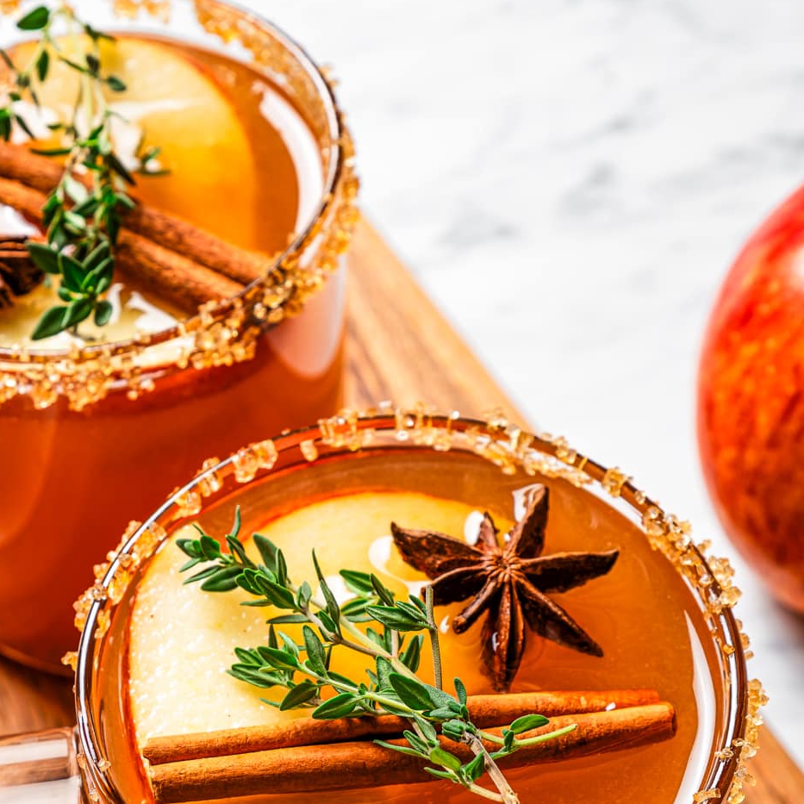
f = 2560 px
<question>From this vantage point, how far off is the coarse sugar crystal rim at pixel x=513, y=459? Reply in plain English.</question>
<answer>Maybe 13.7in.</answer>
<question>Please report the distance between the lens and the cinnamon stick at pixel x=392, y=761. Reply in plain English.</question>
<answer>12.5in, roughly.</answer>
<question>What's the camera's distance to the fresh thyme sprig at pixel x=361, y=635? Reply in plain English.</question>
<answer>About 12.6in from the camera.</answer>
